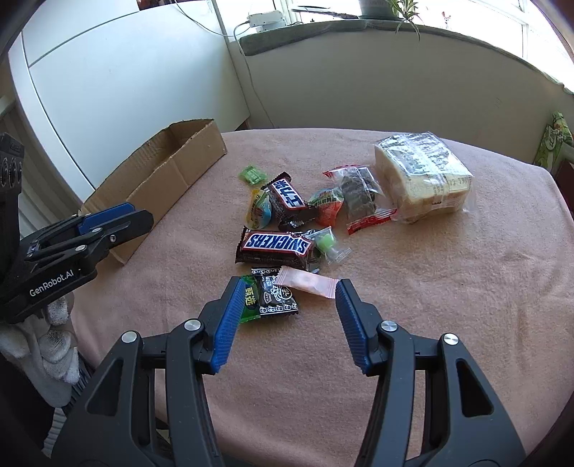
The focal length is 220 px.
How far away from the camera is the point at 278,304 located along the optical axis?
157mm

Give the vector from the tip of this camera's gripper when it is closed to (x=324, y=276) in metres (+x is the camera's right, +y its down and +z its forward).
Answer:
(0.028, 0.003, 0.044)

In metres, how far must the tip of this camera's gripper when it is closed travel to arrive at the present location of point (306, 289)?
0.037

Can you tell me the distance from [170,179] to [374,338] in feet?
0.981

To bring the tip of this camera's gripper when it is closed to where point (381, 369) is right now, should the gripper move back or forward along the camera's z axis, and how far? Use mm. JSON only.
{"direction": "back", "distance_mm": 71}

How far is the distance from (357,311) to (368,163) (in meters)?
0.220

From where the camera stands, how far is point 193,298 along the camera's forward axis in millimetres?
187

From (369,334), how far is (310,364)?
8.9cm

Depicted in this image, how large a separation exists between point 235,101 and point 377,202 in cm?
71.2

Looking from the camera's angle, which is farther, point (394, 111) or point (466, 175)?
point (394, 111)

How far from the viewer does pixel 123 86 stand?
0.310m

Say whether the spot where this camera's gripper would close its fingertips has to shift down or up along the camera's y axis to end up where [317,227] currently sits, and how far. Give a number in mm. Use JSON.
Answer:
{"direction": "up", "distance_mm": 36}

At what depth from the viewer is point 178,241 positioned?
0.785 ft

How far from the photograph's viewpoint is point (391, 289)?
157 millimetres

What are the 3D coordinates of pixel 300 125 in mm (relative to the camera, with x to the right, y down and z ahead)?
(43, -364, 738)

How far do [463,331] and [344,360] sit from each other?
9.6cm

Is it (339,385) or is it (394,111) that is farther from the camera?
(394,111)

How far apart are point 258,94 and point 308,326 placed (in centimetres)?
77.9

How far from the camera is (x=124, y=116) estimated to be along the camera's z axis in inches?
13.45

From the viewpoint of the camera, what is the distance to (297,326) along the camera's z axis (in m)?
0.155

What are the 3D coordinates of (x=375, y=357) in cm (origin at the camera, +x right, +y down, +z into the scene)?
(3.0, 4.4, 6.1)

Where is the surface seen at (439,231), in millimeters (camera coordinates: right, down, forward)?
(144, 5, 175)

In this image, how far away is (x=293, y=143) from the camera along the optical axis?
1.052ft

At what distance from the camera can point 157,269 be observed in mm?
218

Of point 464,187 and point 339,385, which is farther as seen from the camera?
point 464,187

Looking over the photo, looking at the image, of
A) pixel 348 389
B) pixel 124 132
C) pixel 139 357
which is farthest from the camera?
pixel 124 132

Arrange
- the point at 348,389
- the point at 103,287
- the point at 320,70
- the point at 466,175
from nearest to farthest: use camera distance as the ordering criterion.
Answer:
the point at 348,389
the point at 466,175
the point at 103,287
the point at 320,70
